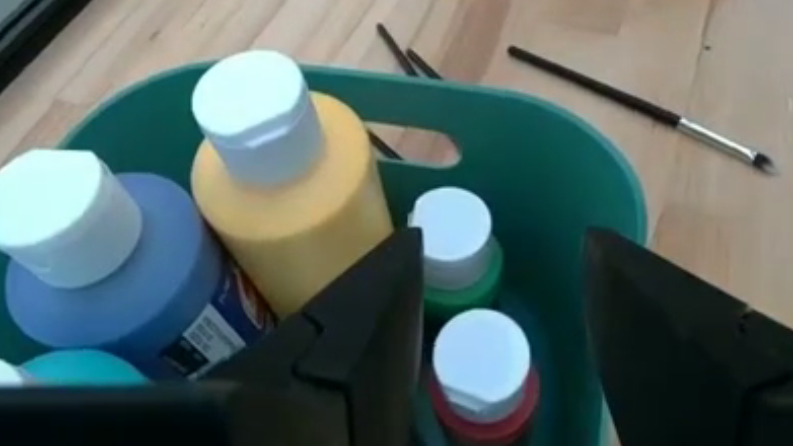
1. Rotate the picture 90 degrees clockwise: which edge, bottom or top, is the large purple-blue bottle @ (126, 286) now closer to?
top
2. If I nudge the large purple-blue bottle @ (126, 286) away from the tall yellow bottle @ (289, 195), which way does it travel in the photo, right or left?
left
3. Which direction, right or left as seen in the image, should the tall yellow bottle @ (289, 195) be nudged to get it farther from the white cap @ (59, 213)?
right
